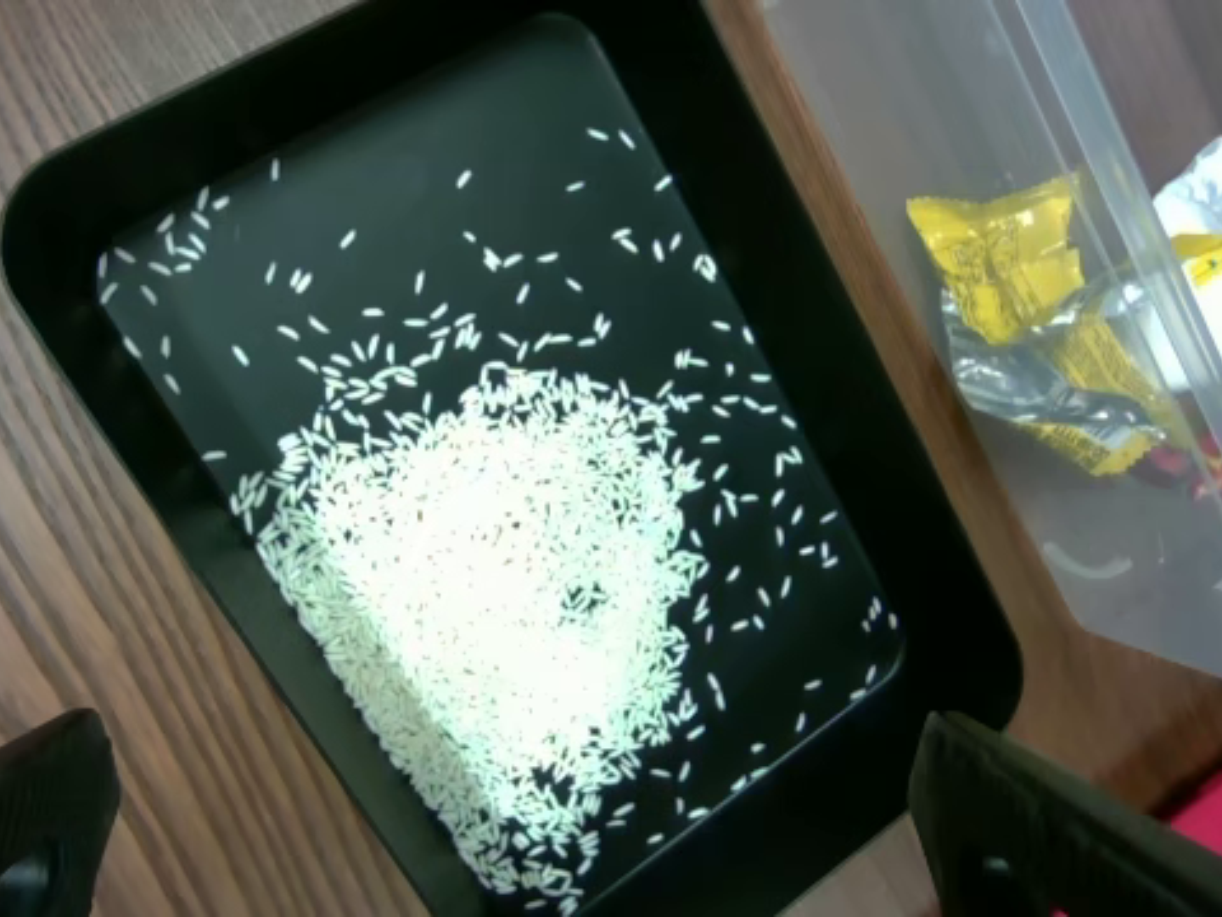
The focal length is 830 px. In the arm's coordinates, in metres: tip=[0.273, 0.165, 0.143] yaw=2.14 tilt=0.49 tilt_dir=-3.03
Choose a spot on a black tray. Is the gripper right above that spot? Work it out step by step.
Black tray: pixel (765, 844)
Spot straight below the gripper: (396, 565)
Error right in the picture ≈ 0.113 m
Error up in the picture ≈ -0.088 m
Picture right, in the arm's axes = (cos(yaw), sin(yaw)) = (cos(2.14), sin(2.14)) = (-0.539, 0.842)
Picture up, in the arm's axes = (-sin(yaw), cos(yaw)) = (-0.842, -0.539)
Move = error right × picture right + error up × picture up = 0.113 × (-0.539, 0.842) + (-0.088) × (-0.842, -0.539) = (0.013, 0.143) m
New position = tip + move = (0.273, 0.165) + (0.013, 0.143) = (0.286, 0.308) m
Length of the move = √(0.013² + 0.143²) = 0.144 m
Lined up (within 0.02 m)? 0.144 ≥ 0.02, so no
